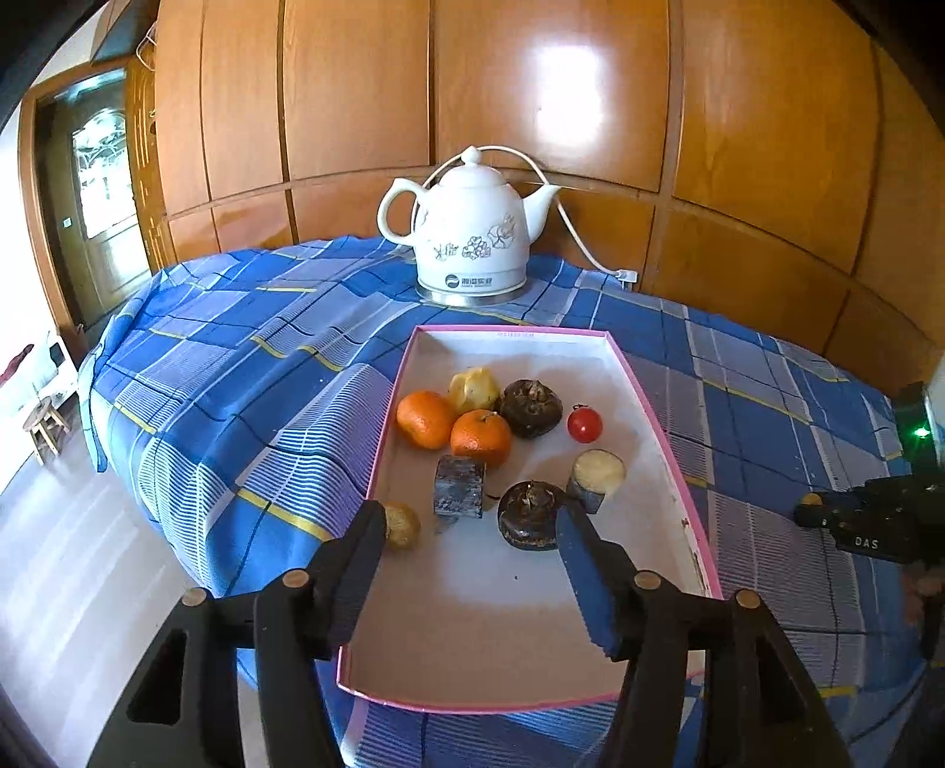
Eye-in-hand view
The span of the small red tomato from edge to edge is three centimetres.
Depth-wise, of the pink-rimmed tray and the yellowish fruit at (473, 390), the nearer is the pink-rimmed tray.
